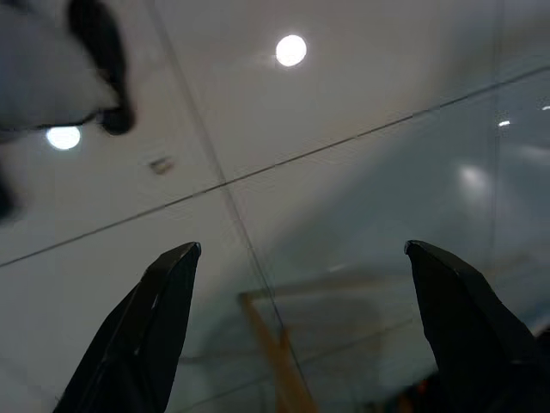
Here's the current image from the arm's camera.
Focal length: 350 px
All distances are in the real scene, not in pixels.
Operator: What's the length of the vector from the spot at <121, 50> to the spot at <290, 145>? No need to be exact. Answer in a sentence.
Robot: The real-world distance between the spot at <121, 50> and the spot at <290, 145> is approximately 0.38 m.
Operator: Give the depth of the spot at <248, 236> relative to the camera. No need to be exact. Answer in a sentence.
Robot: Relative to the camera, the spot at <248, 236> sits at a depth of 0.80 m.
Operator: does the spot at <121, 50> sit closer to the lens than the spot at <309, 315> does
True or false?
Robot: true
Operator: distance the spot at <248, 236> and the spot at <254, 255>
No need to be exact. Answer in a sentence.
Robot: Between the spot at <248, 236> and the spot at <254, 255>, the distance is 0.06 m.
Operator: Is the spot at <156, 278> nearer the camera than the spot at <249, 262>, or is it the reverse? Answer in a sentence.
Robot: In this photo, of the spot at <156, 278> and the spot at <249, 262>, the one closer to the camera is the spot at <156, 278>.
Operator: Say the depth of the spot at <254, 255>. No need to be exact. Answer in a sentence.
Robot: The estimated depth of the spot at <254, 255> from the camera is 0.82 m.
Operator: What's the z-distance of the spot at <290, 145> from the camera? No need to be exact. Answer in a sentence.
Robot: From the viewpoint of this photo, the spot at <290, 145> is 0.78 m away.
